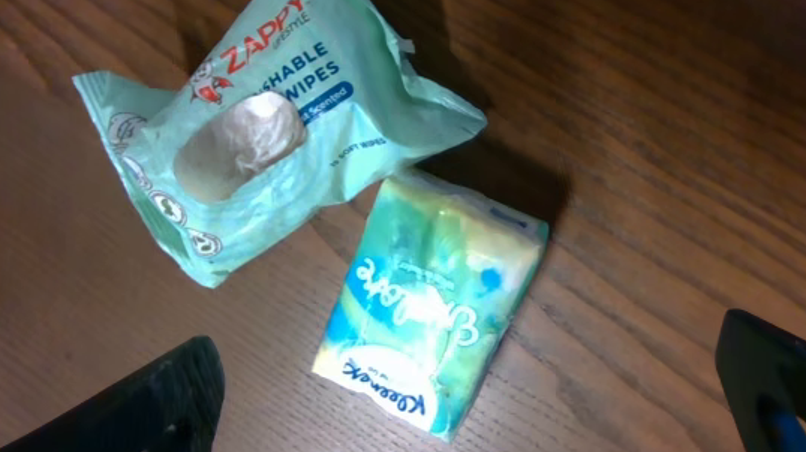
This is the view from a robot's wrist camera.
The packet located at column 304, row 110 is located 3 in from the end effector's fingertips.
